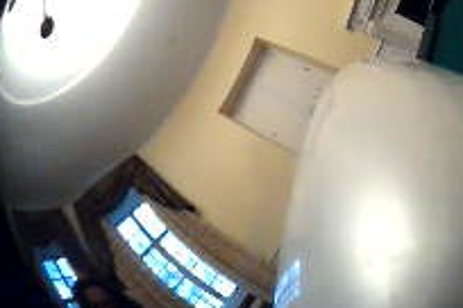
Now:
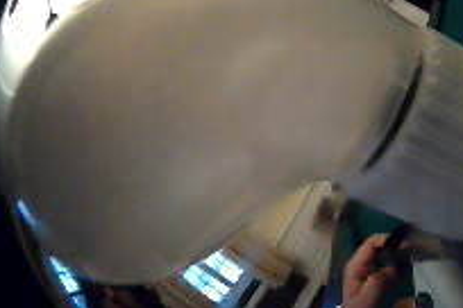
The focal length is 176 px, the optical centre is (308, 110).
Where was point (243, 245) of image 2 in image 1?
[236, 261]
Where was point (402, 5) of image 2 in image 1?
[395, 18]
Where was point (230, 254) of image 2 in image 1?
[222, 270]
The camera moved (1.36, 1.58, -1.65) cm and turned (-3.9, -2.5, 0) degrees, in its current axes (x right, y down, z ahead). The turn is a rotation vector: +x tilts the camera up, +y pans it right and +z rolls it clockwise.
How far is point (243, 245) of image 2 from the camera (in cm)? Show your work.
Match in image 1: (236, 261)
Lens distortion: too large to triangulate
Depth ≈ 174.0 cm
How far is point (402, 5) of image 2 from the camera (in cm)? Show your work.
Match in image 1: (395, 18)
Lens distortion: too large to triangulate
Depth ≈ 214.9 cm
